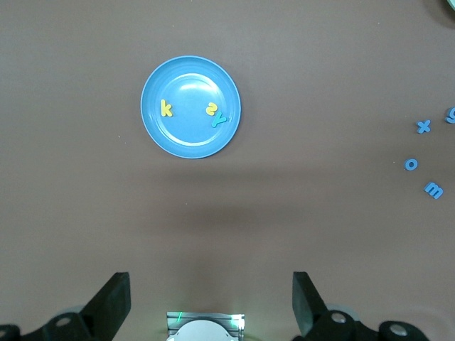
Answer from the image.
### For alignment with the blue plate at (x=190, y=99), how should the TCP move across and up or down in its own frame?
Left: 7.0 centimeters; up: 17.6 centimeters.

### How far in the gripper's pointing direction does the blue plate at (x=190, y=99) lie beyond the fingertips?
Around 40.7 centimeters.

